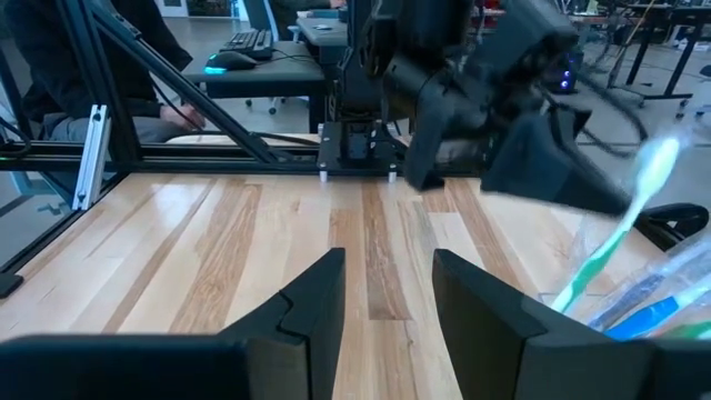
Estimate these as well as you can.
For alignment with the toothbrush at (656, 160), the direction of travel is right.
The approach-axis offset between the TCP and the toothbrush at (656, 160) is 0.094 meters.
